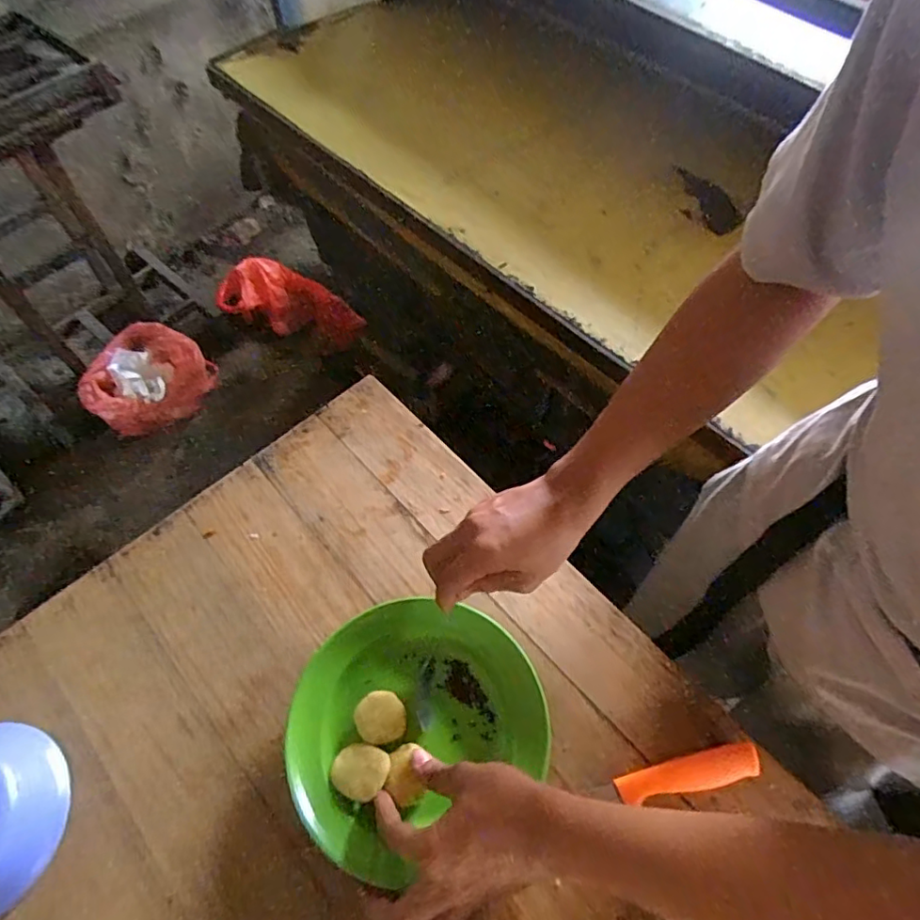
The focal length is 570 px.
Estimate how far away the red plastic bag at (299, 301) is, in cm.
168.1
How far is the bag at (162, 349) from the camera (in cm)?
148.9
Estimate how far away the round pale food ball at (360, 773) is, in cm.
47.0
